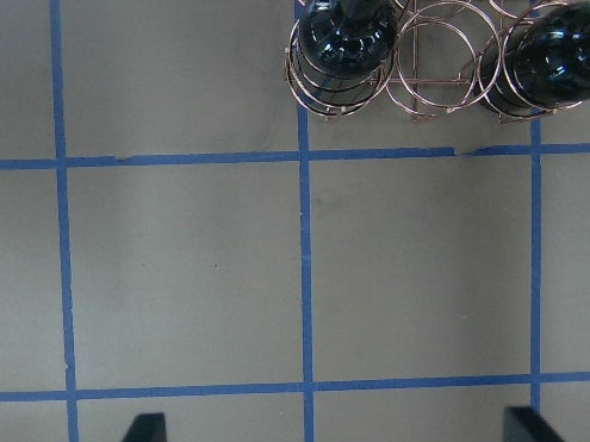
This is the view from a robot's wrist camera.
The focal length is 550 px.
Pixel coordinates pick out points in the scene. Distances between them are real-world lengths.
Give an estimate of the distance between point (x=268, y=185) and point (x=525, y=139). -> 26 cm
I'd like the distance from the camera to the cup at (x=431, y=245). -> I don't see the cup anywhere in the frame.
Estimate the real-world distance between point (x=565, y=402) and point (x=230, y=304). -> 37 cm
depth of the basket at (x=443, y=47) -> 55 cm
